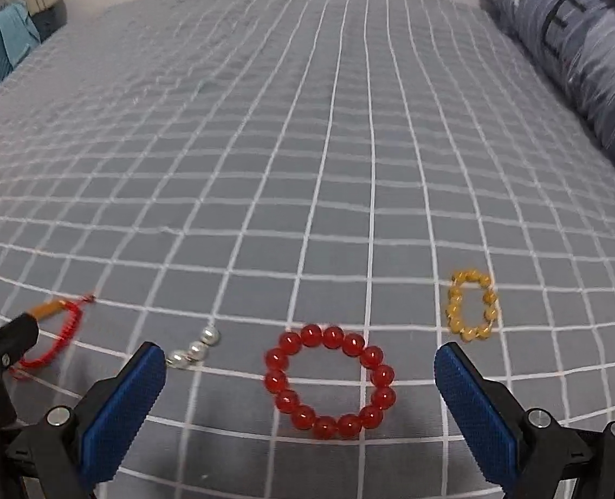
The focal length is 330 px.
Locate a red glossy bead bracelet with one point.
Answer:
(329, 380)

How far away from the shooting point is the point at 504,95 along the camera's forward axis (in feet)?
1.517

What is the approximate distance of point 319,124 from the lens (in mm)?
371

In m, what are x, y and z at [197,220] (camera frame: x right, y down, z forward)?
(-0.092, -0.025, 0.268)

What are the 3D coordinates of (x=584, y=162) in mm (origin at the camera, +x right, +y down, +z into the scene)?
(417, -132, 359)

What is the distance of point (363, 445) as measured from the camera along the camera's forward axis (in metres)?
0.162

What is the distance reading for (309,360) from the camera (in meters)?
0.195

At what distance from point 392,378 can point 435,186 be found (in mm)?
195

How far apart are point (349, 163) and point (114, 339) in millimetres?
260

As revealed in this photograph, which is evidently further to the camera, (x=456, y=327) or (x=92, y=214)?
(x=92, y=214)

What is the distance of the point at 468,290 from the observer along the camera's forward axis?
225 millimetres

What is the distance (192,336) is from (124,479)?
105mm

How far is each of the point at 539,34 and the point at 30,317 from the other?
34.83 inches

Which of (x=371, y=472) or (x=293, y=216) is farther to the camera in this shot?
(x=293, y=216)

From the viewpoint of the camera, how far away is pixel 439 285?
228 millimetres

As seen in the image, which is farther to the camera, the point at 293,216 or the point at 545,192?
the point at 545,192

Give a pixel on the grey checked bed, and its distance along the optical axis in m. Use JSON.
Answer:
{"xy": [295, 145], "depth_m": 0.340}

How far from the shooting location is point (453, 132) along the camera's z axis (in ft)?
1.219

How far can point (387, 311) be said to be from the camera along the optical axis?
0.216m
